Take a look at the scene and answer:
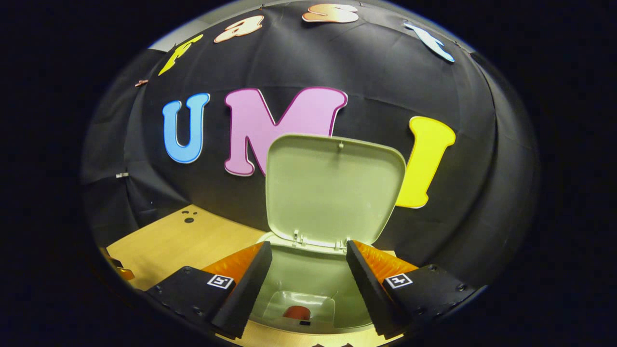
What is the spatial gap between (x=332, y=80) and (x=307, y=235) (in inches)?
15.42

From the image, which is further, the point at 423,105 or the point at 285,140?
the point at 423,105

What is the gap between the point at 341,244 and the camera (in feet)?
0.772

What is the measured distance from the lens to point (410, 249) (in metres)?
0.478

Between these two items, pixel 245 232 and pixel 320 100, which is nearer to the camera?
pixel 320 100

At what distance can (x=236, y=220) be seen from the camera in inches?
25.10

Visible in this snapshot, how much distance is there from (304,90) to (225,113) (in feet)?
0.818

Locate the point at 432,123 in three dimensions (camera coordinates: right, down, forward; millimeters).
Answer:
(324, -164, 278)

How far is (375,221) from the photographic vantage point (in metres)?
0.213

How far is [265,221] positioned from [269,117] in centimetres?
43.8

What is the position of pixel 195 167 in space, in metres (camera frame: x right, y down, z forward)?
(-0.454, -0.052, 0.503)

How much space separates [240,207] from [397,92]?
26.87 inches

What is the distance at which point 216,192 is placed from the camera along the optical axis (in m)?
0.552

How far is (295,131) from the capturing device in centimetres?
37.3

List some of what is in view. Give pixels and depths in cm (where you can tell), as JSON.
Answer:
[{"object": "lid", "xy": [332, 188], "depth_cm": 20.7}, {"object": "pop can", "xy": [296, 312]}, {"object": "bin", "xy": [308, 279]}]

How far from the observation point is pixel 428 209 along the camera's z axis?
1.260 ft

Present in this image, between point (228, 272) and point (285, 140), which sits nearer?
point (228, 272)

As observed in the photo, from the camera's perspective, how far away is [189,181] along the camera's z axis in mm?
561
